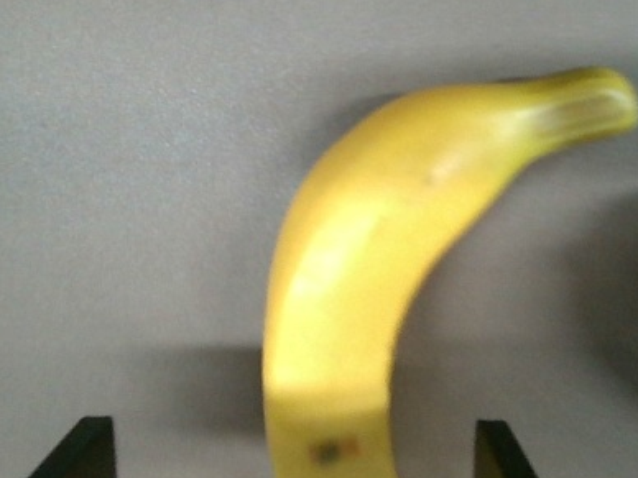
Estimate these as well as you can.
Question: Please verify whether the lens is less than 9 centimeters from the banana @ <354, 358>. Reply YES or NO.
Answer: NO.

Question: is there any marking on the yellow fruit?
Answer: yes, there's a small dark spot with a reddish-brown patch near its lower end.

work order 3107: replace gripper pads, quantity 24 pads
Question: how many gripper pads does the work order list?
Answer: 24 pads

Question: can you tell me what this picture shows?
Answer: a yellow banana lying on a plain grey surface, with two dark gripper tips poking in at the bottom edge.

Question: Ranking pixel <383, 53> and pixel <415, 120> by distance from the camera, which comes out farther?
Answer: Pixel <383, 53>.

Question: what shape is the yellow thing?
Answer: long and curved

